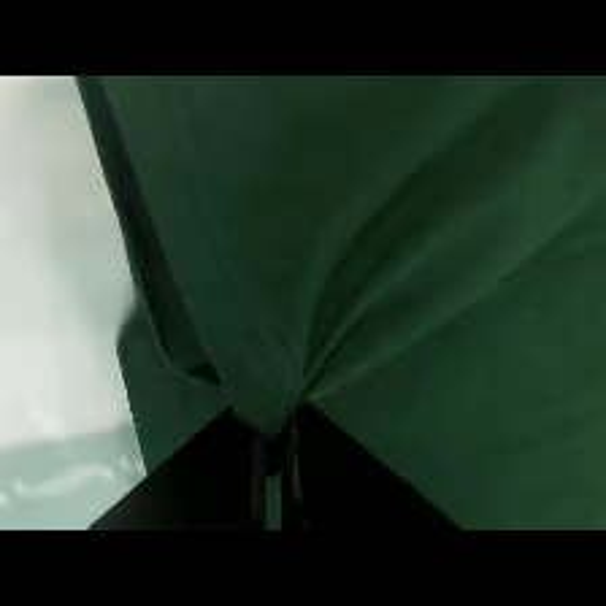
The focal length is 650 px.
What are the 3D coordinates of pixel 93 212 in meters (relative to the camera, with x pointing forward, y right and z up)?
(0.204, -0.059, 0.032)

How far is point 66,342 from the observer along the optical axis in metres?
0.21

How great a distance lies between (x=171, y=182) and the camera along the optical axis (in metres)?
0.21

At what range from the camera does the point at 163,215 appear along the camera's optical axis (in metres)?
0.21

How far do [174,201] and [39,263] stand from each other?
0.153 ft

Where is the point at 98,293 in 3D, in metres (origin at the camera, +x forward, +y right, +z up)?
(0.212, -0.060, 0.007)

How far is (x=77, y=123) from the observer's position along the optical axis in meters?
0.20

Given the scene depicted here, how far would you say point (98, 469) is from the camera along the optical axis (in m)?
0.23

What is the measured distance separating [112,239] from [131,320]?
0.092 ft

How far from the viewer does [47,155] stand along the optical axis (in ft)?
0.64

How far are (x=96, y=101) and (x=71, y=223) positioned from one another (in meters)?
0.04

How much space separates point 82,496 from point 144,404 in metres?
0.04

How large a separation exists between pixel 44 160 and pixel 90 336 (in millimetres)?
58

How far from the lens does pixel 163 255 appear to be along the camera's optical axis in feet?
0.69

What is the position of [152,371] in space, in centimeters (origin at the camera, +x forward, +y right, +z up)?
(22.2, -4.4, -2.0)

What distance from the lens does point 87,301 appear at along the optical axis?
0.21 metres

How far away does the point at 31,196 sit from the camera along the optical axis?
0.642 ft

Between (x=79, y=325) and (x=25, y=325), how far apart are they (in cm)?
1.7
